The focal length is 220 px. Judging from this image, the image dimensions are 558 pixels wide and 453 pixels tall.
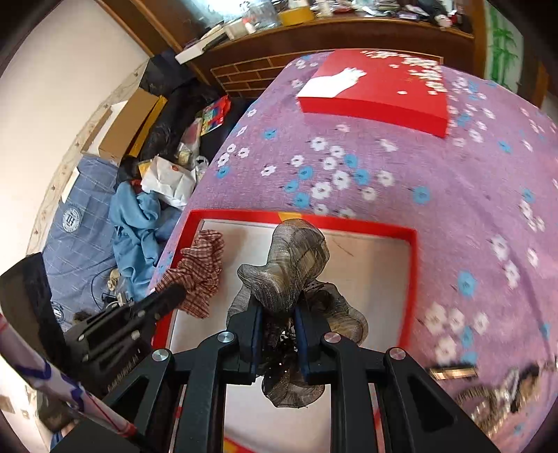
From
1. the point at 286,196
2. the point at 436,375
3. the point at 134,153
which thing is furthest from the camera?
the point at 134,153

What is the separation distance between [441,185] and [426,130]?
0.093 meters

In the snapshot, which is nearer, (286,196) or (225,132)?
(286,196)

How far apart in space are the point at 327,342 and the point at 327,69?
1.392ft

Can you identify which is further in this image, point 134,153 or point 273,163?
point 134,153

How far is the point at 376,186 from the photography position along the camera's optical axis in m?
0.220

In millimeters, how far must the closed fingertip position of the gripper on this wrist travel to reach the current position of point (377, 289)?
106

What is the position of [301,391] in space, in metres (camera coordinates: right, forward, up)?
(0.014, 0.094, -0.081)

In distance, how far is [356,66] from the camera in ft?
0.890

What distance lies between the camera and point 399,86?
0.220m

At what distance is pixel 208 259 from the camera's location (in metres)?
0.203

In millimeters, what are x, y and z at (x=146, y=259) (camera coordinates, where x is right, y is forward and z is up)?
(-523, 755, -76)

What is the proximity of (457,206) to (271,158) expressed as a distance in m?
0.253

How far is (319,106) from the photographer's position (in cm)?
28.3

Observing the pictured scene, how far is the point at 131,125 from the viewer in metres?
0.653

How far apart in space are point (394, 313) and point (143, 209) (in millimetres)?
825

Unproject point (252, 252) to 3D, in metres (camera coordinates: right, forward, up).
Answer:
(-0.026, 0.242, -0.013)

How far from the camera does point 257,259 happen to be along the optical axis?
0.772ft

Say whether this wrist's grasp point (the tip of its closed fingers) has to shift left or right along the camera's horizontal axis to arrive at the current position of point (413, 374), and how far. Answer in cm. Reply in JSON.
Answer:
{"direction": "right", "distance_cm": 4.7}

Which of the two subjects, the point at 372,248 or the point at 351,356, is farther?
the point at 372,248

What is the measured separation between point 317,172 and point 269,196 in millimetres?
69

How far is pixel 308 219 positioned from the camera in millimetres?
206

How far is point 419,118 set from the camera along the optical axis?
0.205 meters

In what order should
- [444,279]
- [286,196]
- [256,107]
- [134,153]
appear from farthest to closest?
1. [134,153]
2. [256,107]
3. [286,196]
4. [444,279]

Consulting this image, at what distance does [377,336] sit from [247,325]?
0.452 feet

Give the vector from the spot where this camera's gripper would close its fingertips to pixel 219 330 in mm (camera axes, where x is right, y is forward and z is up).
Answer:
(-65, 92, -64)

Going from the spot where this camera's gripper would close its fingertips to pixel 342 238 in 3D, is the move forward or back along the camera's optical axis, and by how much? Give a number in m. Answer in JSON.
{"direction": "forward", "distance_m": 0.079}
